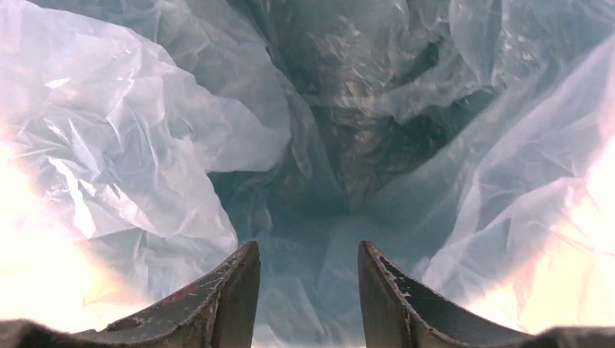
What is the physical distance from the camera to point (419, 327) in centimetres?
7.0

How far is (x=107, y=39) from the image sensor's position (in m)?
0.161

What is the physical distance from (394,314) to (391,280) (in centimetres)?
1.7

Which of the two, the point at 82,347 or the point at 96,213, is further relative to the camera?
the point at 96,213

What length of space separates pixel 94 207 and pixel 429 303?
13.4 cm

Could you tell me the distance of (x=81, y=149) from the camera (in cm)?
15.7

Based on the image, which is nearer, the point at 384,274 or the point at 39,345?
the point at 39,345

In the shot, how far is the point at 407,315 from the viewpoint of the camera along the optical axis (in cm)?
7.8

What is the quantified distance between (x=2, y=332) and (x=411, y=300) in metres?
0.075

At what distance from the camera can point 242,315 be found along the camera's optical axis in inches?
4.27

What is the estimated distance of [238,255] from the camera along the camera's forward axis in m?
0.124

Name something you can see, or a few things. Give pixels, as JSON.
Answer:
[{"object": "bag", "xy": [342, 136]}]

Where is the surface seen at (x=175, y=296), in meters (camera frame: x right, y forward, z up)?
(-0.031, 0.092, -0.029)

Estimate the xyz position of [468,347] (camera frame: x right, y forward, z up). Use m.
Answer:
(0.019, 0.044, -0.020)

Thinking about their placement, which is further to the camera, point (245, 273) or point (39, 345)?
point (245, 273)

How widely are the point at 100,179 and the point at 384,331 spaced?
125 mm

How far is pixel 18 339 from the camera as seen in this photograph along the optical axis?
1.27 inches

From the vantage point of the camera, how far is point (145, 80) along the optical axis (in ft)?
0.536
